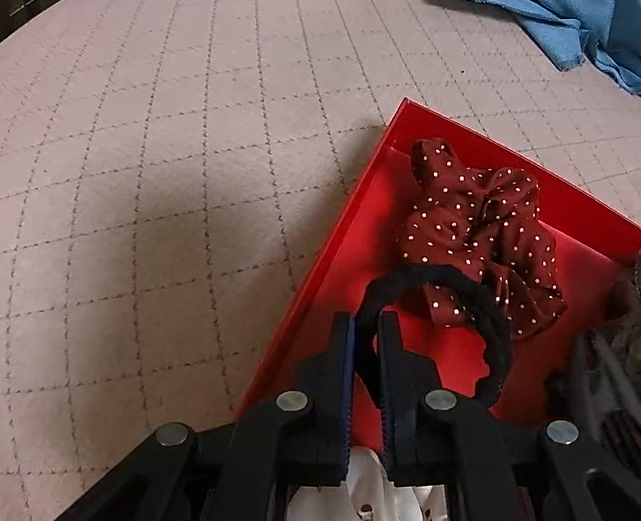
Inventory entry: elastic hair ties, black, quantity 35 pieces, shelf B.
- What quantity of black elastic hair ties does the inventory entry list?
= The entry lists 35 pieces.
- Which sits closer to the camera, the point at (327, 506) or the point at (60, 364), in this frame?
= point at (327, 506)
- Estimate how far from the lens the red tray near (364, 229) is. Use m. Just the number.
= 0.174
- Find the distance between the point at (620, 149) and the camera. Use m. Just the number.
= 0.247
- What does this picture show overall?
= A black gripper reaches over a red box of hair accessories that rests on a pale quilted surface, with some blue fabric in the top corner.
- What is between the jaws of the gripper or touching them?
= A black hair tie, or a similar black fabric loop, is at the gripper's jaws.
- depth of the dark red dotted scrunchie near (472, 229)
Use m. Just the number.
= 0.159
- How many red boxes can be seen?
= There is one red box.
